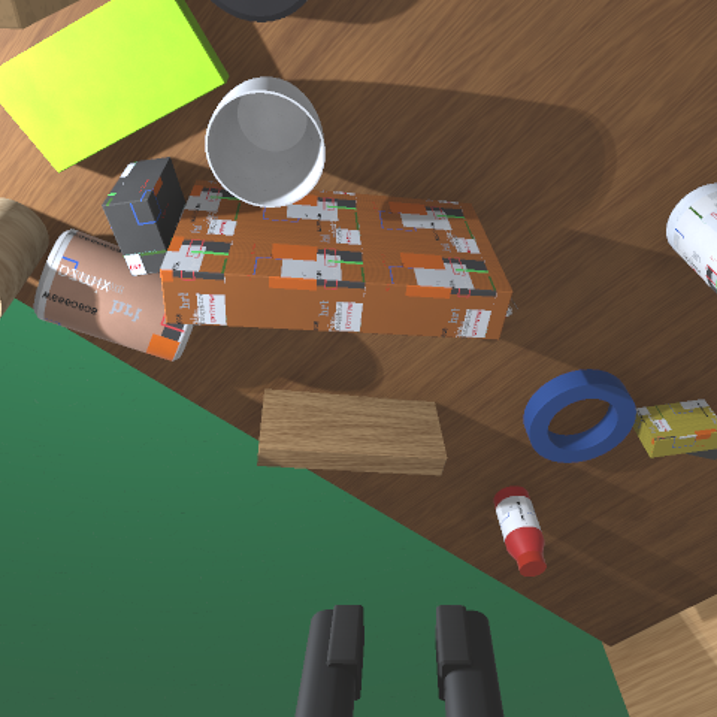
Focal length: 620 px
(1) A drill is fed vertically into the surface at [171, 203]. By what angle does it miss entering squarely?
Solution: 90°
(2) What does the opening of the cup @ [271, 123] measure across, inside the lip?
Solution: 7.3 cm
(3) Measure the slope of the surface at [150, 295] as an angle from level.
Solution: 48°
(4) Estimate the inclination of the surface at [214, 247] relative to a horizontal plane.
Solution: 90°
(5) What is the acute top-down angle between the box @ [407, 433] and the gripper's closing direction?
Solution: 11°
